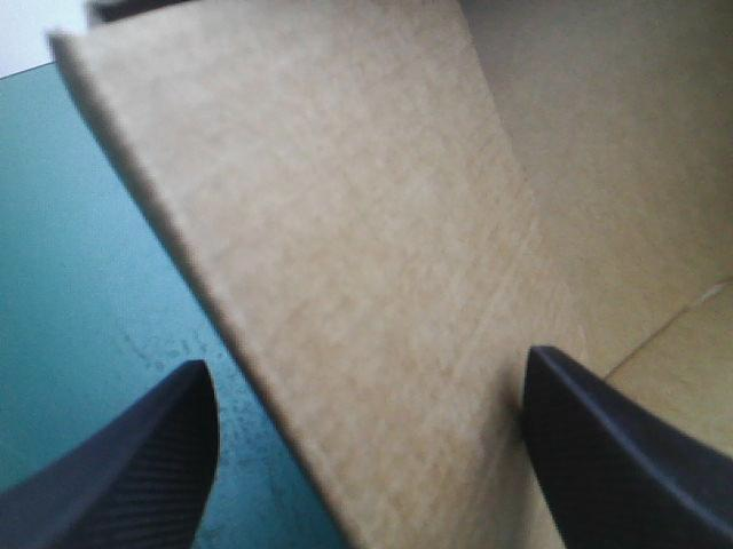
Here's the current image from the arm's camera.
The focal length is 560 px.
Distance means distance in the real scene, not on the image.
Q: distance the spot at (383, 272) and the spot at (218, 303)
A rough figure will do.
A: 34 mm
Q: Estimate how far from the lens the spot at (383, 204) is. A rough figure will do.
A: 101 mm
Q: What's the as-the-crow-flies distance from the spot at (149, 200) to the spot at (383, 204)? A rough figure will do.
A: 45 mm
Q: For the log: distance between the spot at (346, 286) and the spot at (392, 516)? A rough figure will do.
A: 36 mm
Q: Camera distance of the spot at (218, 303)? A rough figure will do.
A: 70 mm
